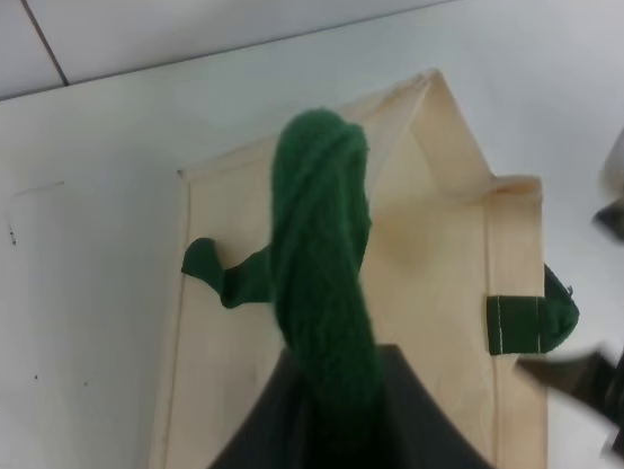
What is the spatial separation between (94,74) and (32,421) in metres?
0.252

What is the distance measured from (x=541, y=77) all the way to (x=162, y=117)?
0.310 m

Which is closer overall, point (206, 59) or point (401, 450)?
point (401, 450)

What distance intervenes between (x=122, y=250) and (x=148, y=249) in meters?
0.018

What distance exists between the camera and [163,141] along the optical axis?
1.714 feet

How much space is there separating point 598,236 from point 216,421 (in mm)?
323

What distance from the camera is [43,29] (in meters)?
0.450

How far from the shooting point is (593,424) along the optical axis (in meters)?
0.503

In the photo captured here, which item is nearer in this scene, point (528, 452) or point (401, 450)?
point (401, 450)

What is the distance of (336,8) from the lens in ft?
1.751

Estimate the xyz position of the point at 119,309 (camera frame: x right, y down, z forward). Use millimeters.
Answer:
(-136, 53, 490)

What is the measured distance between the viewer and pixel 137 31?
483 mm

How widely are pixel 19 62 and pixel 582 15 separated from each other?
451 millimetres

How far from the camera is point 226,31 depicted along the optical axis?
0.518m

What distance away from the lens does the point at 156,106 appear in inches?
20.81

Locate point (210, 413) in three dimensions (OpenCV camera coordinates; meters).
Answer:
(-0.069, 0.120, 0.465)

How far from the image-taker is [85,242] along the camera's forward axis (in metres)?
0.498

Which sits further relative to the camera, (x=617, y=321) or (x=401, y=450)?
(x=617, y=321)

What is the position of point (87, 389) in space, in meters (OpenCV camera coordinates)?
(-0.154, 0.106, 0.475)

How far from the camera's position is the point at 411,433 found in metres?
0.091

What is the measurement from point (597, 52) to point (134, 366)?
1.475 feet
